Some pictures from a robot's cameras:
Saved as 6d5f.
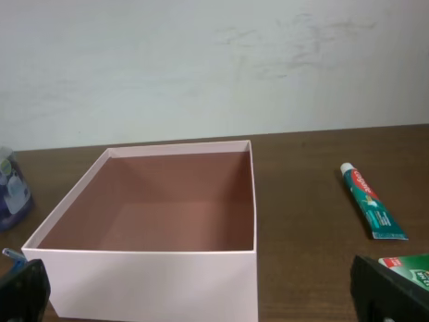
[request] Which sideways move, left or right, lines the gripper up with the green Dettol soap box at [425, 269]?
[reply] right
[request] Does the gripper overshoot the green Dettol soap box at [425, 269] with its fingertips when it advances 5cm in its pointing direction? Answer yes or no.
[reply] no
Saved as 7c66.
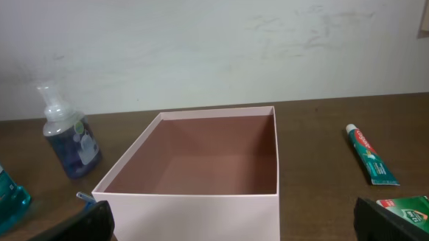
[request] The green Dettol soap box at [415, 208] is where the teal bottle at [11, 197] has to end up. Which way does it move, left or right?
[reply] right
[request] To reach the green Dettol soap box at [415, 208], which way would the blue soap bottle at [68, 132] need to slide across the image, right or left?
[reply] right
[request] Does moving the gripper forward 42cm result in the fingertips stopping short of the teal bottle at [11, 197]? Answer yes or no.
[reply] no
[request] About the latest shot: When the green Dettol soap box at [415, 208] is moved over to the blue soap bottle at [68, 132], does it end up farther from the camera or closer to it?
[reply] farther
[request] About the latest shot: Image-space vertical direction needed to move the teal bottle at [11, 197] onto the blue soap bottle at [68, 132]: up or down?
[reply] up
